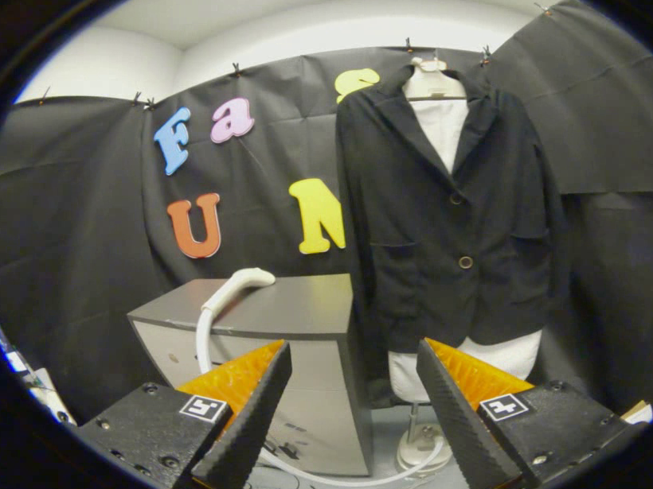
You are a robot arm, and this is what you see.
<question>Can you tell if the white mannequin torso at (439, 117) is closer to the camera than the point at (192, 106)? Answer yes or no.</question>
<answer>Yes</answer>
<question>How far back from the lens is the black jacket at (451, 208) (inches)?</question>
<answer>15.4 in</answer>
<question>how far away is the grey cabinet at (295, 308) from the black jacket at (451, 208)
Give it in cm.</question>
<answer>35.9 cm</answer>
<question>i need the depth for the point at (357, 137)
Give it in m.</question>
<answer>0.441 m</answer>
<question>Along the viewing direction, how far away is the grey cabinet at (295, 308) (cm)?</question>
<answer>49.1 cm</answer>
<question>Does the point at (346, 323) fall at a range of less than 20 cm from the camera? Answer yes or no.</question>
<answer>No</answer>
